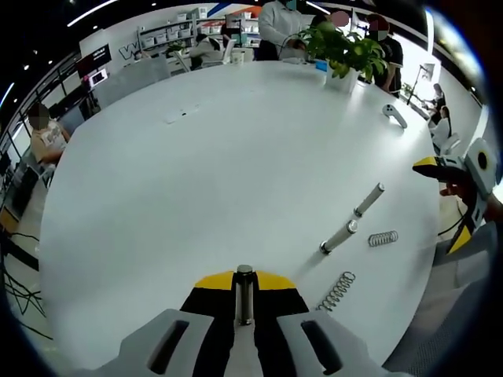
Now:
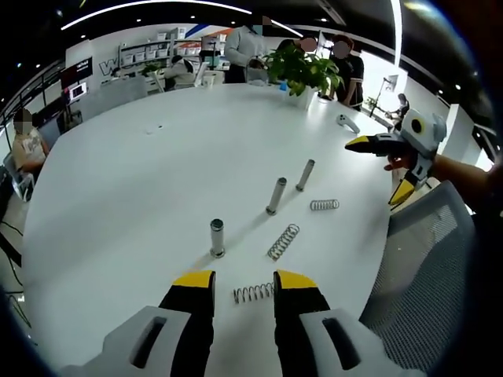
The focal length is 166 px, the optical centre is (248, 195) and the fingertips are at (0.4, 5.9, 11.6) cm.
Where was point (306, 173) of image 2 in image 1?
[371, 200]
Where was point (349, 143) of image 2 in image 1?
[416, 162]
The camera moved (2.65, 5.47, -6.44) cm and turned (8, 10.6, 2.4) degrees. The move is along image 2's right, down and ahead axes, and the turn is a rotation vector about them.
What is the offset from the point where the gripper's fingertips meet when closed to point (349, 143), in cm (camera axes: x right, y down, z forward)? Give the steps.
In image 1: (416, 162)
Lens distortion: too large to triangulate
Estimated depth: about 24.3 cm
Right of the camera: about 17.7 cm
Down from the camera: about -9.1 cm
From the fingertips = (right, down, depth) - fingertips = (17.7, -9.1, 24.3) - (0.4, 5.9, 11.6) = (17.3, -15.0, 12.7) cm
Would the fingertips close on that exact spot? no
